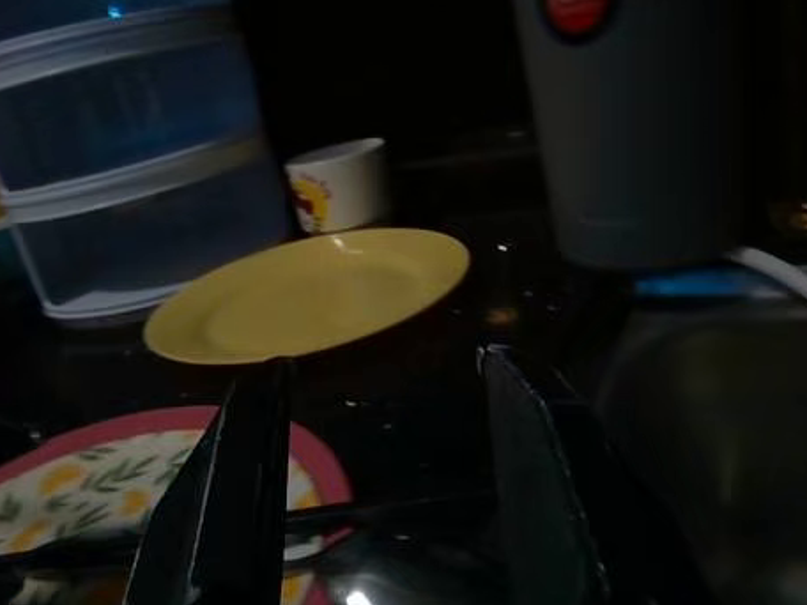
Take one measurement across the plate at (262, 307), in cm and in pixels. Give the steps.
Physical size ≈ 21.3 cm
Endpoints: (145, 339), (468, 253)
Apparent size = sqrt((468 - 145)^2 + (339 - 253)^2) = 334 px
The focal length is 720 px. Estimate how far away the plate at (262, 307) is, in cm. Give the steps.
Distance from the camera = focal length * physical size / apparent size = 720 * 21.3 / 334 = 45.9 cm
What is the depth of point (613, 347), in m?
0.39
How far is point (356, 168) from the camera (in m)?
0.55
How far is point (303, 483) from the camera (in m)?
0.26
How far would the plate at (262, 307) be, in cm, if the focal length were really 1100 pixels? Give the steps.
Distance from the camera = focal length * physical size / apparent size = 1100 * 21.3 / 334 = 70.1 cm
